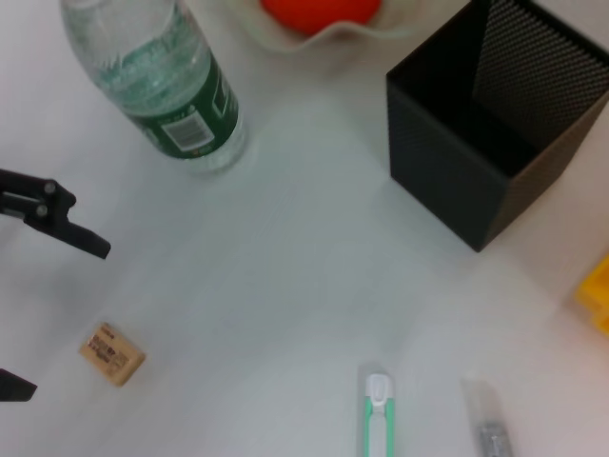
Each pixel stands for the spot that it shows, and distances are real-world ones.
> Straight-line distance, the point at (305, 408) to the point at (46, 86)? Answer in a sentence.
It's about 0.292 m.
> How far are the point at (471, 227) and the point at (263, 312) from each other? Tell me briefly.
Around 0.128 m.
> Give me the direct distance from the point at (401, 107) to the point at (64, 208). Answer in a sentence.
That's roughly 0.169 m.
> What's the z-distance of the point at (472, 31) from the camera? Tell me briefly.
Depth: 0.285 m.
